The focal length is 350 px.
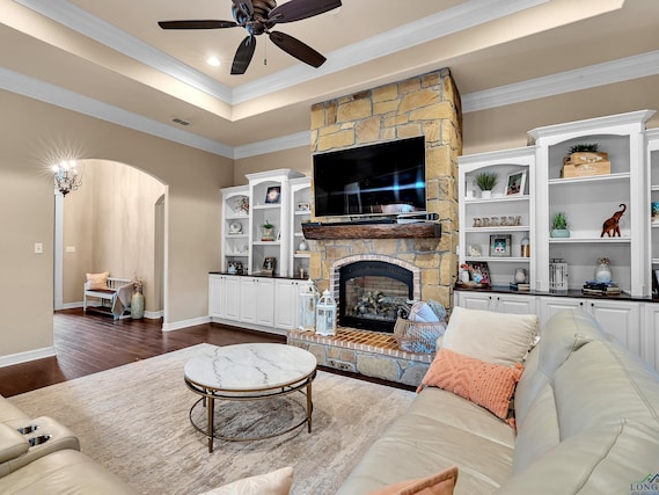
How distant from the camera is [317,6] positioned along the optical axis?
232 cm

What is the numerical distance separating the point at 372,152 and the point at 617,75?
8.14 feet

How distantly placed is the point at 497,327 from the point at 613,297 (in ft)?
6.05

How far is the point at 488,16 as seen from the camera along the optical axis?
10.6ft

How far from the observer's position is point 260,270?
5916mm

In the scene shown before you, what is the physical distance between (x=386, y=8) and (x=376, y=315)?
10.5 ft

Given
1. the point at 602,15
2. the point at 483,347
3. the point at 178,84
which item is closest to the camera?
the point at 483,347

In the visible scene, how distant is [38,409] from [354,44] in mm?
4442

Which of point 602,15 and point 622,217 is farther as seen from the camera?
point 622,217

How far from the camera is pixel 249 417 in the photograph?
8.42ft

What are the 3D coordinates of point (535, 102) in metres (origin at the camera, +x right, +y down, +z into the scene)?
(2.26, -1.59, 3.97)

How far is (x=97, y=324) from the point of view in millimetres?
5602

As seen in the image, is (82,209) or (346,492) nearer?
(346,492)

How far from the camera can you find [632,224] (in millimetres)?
3278

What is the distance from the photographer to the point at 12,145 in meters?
3.62

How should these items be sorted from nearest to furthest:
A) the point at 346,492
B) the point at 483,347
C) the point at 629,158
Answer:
the point at 346,492 → the point at 483,347 → the point at 629,158

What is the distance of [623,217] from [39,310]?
20.4 ft

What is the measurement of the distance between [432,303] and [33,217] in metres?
4.46

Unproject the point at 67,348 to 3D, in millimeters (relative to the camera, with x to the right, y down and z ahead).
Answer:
(-3271, 1258, 4232)

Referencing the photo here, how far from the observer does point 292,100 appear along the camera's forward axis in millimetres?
4327

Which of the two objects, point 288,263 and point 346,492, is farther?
point 288,263

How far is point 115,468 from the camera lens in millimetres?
1959

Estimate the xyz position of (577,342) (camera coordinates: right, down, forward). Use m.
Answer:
(0.98, 0.38, 1.44)
